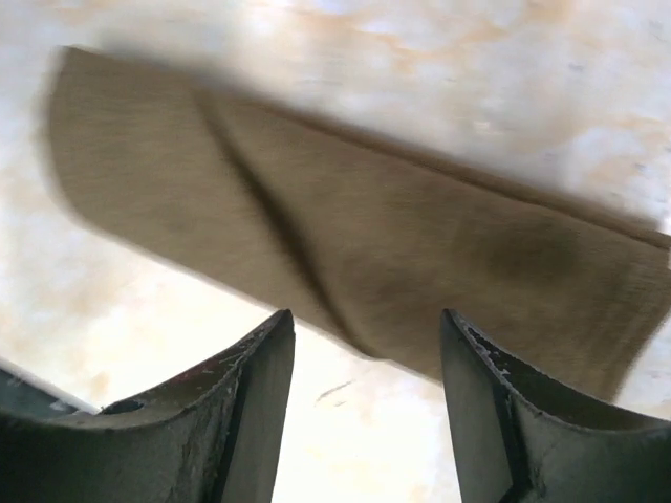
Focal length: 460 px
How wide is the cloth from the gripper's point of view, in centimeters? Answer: Roughly 7.9 centimetres.
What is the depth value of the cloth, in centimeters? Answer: Roughly 16.7 centimetres from the viewpoint.
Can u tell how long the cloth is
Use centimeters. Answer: Approximately 24.5 centimetres.
